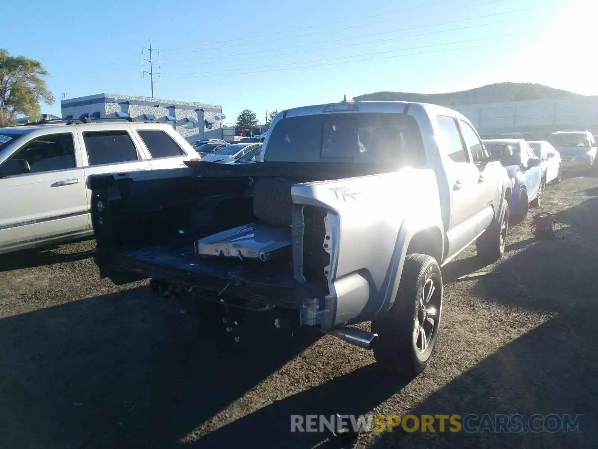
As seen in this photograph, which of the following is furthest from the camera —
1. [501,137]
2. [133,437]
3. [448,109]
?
[501,137]

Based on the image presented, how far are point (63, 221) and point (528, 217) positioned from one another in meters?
8.96

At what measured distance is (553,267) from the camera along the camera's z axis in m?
6.32

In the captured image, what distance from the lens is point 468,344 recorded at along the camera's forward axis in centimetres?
414

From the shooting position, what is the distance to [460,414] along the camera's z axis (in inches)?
122

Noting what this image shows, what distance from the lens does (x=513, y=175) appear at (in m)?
8.77

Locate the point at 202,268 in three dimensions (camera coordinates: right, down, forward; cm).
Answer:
(-65, 30, 317)

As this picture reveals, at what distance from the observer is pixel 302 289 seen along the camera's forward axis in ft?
8.66

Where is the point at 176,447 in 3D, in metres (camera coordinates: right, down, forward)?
(-0.72, 1.32, 2.79)

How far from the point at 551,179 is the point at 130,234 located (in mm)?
14180

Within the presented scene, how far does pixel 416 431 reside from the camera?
2.95 metres

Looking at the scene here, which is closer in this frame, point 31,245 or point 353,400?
point 353,400

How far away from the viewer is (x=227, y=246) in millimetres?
3234

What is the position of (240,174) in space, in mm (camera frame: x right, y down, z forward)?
(-515, -442, 4160)

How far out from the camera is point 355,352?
402 centimetres

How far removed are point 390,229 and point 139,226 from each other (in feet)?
7.00

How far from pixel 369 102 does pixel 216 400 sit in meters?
2.89

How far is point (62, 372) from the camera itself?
370 cm

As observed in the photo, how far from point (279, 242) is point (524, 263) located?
185 inches

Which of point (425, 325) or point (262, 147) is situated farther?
point (262, 147)

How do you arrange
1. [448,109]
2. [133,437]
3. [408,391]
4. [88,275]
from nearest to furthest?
[133,437] → [408,391] → [448,109] → [88,275]

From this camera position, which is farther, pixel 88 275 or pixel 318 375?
pixel 88 275

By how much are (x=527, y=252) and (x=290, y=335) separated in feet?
15.3
